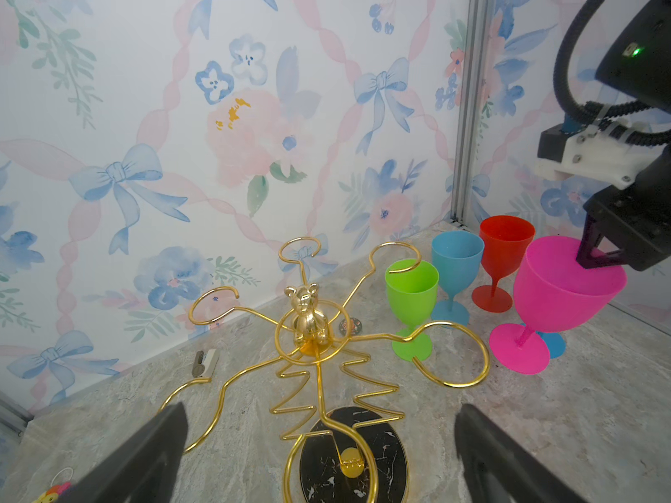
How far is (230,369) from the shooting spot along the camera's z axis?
1.851ft

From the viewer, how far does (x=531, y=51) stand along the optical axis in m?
0.60

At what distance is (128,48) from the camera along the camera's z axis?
16.65 inches

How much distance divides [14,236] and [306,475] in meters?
0.59

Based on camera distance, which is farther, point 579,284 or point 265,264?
point 265,264

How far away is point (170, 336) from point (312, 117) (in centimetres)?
56.8

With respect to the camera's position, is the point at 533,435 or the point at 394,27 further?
the point at 394,27

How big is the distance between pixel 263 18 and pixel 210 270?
0.47 m

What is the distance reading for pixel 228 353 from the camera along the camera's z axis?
0.60 metres

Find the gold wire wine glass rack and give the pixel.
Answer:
(306, 317)

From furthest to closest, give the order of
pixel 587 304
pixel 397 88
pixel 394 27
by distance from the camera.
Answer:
pixel 397 88, pixel 394 27, pixel 587 304

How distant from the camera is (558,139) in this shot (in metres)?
0.29

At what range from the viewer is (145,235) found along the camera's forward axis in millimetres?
536

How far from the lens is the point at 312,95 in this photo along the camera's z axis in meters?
0.58

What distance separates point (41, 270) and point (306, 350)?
561mm

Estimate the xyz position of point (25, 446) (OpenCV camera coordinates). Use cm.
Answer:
(-58.5, 34.4, 49.2)

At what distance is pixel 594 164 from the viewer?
27.5 cm

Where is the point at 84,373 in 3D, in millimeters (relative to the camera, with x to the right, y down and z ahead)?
(-551, 250, 584)

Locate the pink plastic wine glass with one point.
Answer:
[563, 286]
